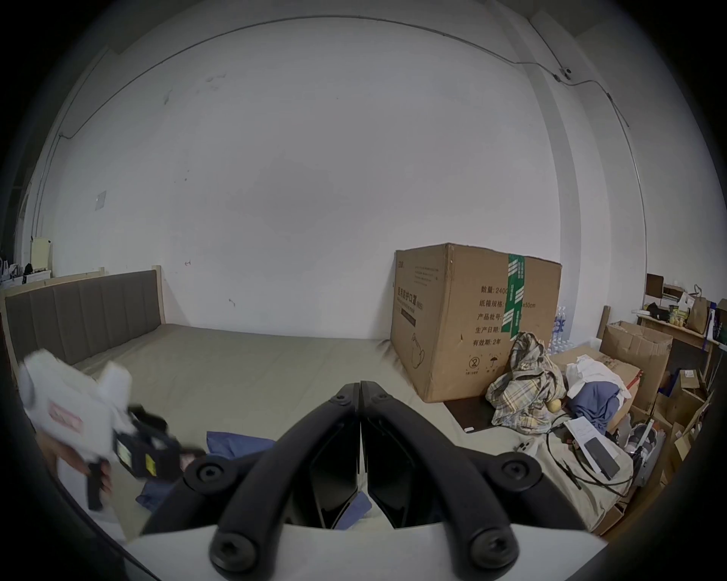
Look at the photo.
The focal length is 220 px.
Give the 3D distance separating the point at [272, 149] and the point at [512, 272].
1) 89.9 cm 2) 131.2 cm
2
Between the point at [512, 272] and the point at [329, 227], what's closest to the camera?
1) the point at [512, 272] 2) the point at [329, 227]
1
Tell me the distance from the camera to the point at [353, 332].
1) 165.0 cm 2) 59.9 cm 3) 84.0 cm 4) 117.7 cm
4
Depth estimate for the point at [331, 131], please.
1) 30.6 cm 2) 55.2 cm 3) 17.0 cm 4) 99.7 cm
4
